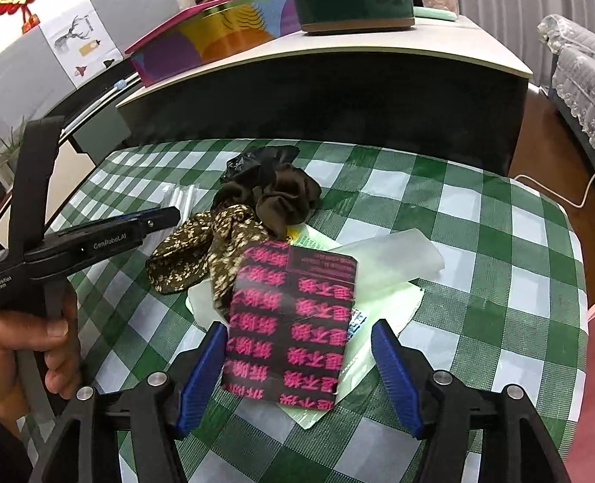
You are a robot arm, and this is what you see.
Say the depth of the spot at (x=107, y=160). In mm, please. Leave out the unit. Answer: 422
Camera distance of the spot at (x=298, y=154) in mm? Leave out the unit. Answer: 249
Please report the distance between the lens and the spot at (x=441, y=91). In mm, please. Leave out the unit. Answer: 159
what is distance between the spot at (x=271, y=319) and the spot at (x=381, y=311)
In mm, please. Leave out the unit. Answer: 62
